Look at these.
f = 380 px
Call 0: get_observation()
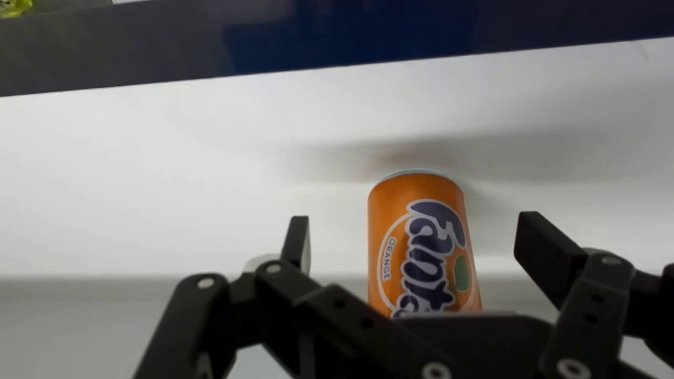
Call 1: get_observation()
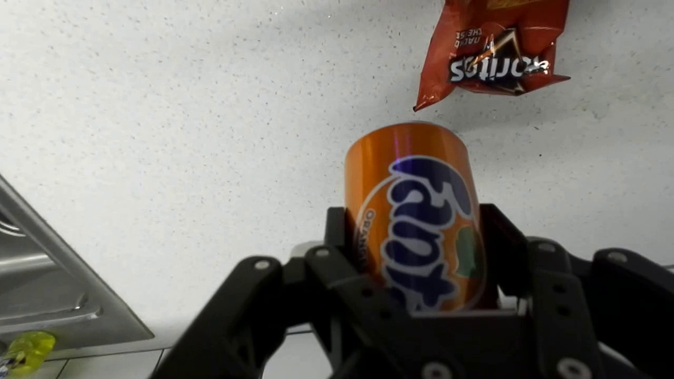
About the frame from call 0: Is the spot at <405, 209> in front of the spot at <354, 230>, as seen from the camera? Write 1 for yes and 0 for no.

1

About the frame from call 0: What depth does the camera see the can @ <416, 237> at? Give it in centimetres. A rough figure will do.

Approximately 19 cm

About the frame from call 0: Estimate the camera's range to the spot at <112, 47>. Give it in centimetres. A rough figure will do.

Approximately 20 cm

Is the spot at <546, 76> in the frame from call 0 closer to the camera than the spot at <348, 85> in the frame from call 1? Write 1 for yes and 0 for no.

1

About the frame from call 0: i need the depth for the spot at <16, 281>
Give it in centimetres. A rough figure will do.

Approximately 42 cm

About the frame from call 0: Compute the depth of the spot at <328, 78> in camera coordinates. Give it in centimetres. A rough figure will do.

Approximately 17 cm

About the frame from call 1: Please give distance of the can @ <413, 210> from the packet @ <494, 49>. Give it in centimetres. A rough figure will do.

Approximately 22 cm

